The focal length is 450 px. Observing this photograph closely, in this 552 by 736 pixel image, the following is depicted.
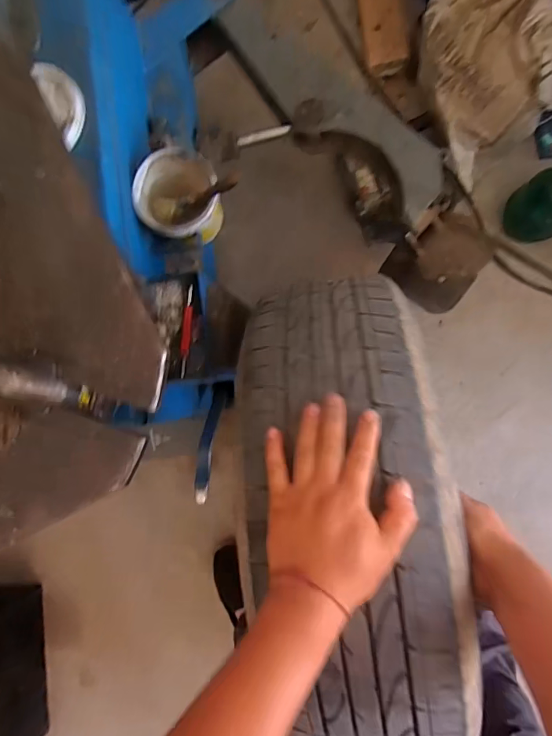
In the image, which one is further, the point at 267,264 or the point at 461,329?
the point at 267,264

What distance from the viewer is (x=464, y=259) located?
28.94 inches

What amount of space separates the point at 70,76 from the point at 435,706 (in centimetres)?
84.0

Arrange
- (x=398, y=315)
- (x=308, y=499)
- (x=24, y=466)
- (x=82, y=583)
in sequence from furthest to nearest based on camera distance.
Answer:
1. (x=82, y=583)
2. (x=398, y=315)
3. (x=24, y=466)
4. (x=308, y=499)

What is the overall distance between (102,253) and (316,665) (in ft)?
1.230

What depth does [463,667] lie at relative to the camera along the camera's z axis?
0.389m

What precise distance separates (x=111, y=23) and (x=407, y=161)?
51.7cm

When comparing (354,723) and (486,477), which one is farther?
(486,477)

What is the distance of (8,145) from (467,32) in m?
0.857

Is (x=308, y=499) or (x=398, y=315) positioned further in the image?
(x=398, y=315)

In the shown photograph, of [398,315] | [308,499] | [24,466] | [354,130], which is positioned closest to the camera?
[308,499]

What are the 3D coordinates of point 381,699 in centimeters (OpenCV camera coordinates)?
(9.3, 29.2, 39.5)

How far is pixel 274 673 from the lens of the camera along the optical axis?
307 mm

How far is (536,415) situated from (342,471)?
0.809 m

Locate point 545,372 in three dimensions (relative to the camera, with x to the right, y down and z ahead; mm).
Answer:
(595, 11, 990)

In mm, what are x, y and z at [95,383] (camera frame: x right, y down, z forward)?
(-165, 14, 408)

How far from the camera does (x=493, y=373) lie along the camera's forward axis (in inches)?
39.67

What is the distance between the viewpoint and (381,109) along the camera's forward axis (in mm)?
761

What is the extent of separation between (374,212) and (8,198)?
748mm

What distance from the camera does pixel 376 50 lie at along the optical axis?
104.0 centimetres

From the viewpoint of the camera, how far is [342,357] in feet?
1.511

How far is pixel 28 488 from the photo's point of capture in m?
0.409

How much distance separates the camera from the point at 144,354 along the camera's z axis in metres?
0.395
